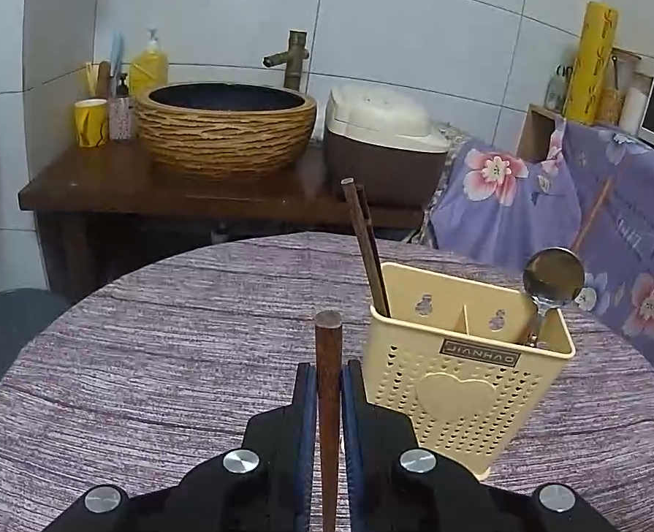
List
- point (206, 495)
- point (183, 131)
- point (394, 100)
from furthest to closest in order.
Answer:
point (394, 100) → point (183, 131) → point (206, 495)

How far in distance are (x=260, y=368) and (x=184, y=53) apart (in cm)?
94.2

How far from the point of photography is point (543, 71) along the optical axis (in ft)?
3.905

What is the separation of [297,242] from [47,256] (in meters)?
0.606

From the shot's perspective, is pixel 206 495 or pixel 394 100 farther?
pixel 394 100

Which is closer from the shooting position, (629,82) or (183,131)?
(183,131)

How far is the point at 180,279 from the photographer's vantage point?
0.537 meters

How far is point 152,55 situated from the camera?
96.5 cm

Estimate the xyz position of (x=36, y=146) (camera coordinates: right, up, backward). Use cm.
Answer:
(-59.8, 24.4, -76.1)

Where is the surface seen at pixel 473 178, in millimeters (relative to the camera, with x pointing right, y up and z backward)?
(292, 174, -854)

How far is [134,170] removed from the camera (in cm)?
83.6

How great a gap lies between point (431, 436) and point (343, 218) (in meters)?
0.547

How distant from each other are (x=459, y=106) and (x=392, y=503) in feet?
4.328

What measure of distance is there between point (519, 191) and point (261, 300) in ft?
1.929

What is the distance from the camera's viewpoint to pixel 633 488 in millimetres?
324

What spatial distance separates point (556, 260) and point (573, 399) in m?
0.247

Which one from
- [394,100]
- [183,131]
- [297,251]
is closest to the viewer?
[297,251]

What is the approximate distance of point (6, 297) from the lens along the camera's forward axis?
813 mm

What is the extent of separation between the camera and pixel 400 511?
7.0 centimetres

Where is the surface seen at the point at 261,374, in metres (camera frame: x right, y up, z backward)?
(-0.063, -0.105, -0.424)

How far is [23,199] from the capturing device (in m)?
0.706

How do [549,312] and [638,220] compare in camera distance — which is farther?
[638,220]

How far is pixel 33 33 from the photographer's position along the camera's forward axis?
2.100 ft
